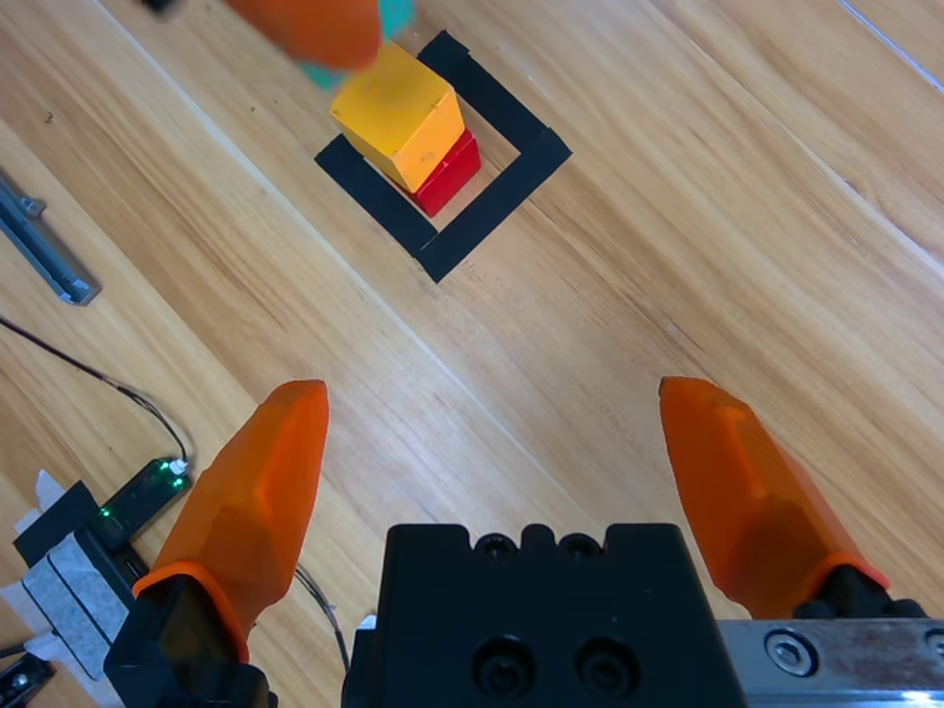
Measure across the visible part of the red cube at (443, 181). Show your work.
Real size ≈ 4.2 cm
Opposite edges: (420, 207), (477, 144)
Size in pixels = √((477 − 420)² + (207 − 144)²) = 85 px
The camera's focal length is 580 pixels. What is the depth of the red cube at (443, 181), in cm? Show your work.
Depth = focal length × real size ÷ size in pixels = 580 × 4.2 ÷ 85 = 28.7 cm
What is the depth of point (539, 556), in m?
0.08
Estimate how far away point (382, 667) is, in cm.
6.5
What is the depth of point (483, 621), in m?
0.07
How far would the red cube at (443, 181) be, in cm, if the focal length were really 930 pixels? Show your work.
Depth = focal length × real size ÷ size in pixels = 930 × 4.2 ÷ 85 = 46.0 cm
